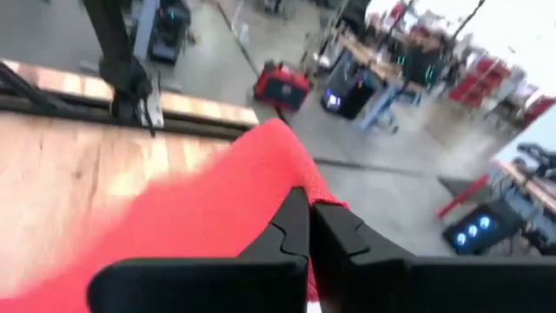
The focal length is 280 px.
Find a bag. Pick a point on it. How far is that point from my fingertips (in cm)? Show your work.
Where the fingertips would meet: at (304, 203), depth ≈ 10.9 cm
Bag: at (281, 88), depth ≈ 270.6 cm
Ahead = object depth - fingertip depth = 270.6 - 10.9 = 259.7 cm
Right of the fingertips ≈ 2.6 cm
Down from the fingertips ≈ -66.0 cm
Straight-line distance = √(ahead² + right² + down²) = √(259.7² + 2.6² + (-66.0)²) = 268.0 cm
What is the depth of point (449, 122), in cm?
507.5
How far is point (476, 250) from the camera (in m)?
2.428
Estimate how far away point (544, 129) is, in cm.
302.8
